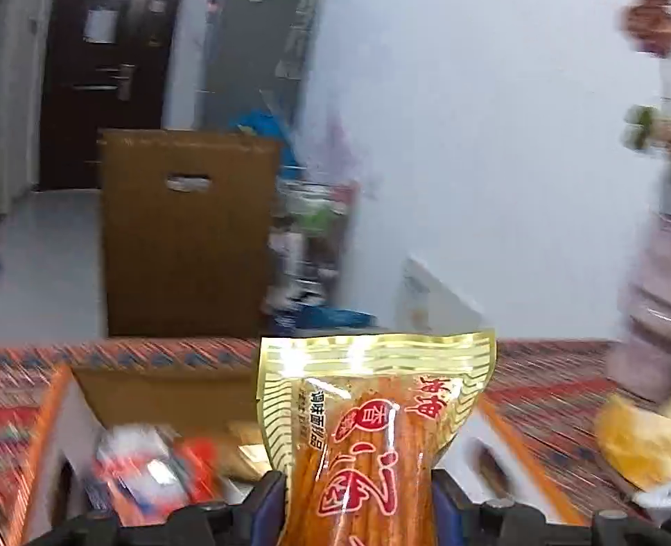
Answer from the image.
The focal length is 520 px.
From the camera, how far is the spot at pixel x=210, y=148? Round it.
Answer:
Somewhere near 1.1 metres.
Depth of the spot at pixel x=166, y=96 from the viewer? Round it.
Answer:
That's 4.2 metres.
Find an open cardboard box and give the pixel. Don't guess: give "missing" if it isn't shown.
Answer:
x=154, y=390
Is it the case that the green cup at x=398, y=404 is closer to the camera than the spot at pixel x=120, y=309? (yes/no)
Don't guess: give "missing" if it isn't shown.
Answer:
missing
